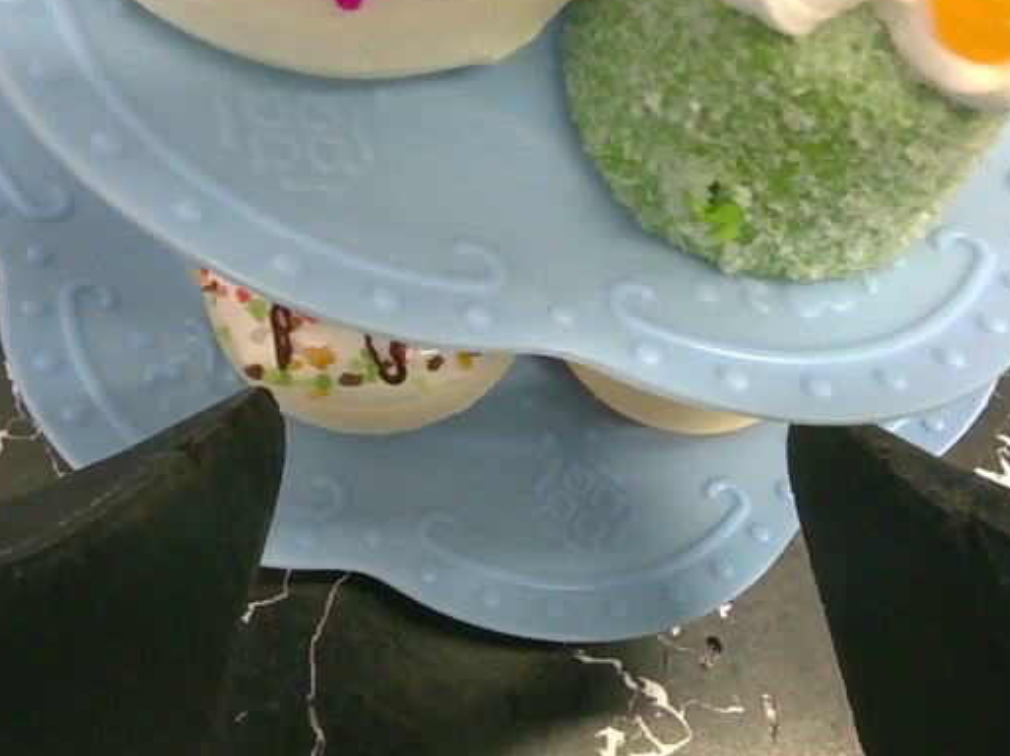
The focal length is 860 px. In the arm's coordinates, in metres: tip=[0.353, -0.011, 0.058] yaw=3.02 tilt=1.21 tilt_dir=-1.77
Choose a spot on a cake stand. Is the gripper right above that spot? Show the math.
Cake stand: at (516, 282)
Where the gripper would land: (534, 410)
Error right in the picture ≈ -0.013 m
Error up in the picture ≈ 0.000 m
Picture right, in the arm's axes = (cos(yaw), sin(yaw)) = (cos(3.02), sin(3.02)) = (-0.993, 0.121)
Picture up, in the arm's axes = (-sin(yaw), cos(yaw)) = (-0.121, -0.993)
Move = error right · picture right + error up · picture up = -0.013 · (-0.993, 0.121) + 0.000 · (-0.121, -0.993) = (0.013, -0.002) m
Goal = tip + move = (0.353, -0.011) + (0.013, -0.002) = (0.366, -0.013) m
Distance to move = √(0.013² + (-0.002)²) = 0.013 m
Lined up (within 0.02 m)? 0.013 < 0.02, so yes
